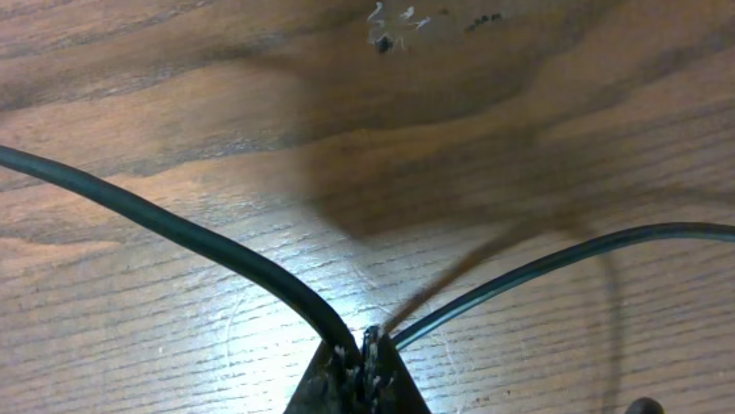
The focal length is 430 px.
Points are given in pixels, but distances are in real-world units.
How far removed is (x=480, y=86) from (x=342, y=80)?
41 mm

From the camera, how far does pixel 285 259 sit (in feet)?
0.449

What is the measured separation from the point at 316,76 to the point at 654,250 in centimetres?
11.7

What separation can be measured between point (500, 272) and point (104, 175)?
130 millimetres

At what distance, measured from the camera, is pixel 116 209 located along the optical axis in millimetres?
134

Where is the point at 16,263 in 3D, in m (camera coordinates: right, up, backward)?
(-0.119, -0.019, -0.138)

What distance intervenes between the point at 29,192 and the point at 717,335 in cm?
22.8

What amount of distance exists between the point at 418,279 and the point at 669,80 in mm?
94

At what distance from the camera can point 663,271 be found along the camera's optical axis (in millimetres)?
137

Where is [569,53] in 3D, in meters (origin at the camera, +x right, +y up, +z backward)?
(0.059, 0.045, -0.127)

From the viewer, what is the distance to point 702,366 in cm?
14.2

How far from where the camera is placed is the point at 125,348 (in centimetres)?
14.2

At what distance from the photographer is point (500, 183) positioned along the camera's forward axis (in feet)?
0.436

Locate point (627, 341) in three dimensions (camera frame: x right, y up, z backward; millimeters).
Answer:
(85, -44, -141)

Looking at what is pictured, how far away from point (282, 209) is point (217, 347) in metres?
0.053

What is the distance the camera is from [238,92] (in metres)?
0.129

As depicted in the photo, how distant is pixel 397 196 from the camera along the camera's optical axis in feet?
0.438

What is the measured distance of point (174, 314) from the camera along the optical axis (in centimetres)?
14.0
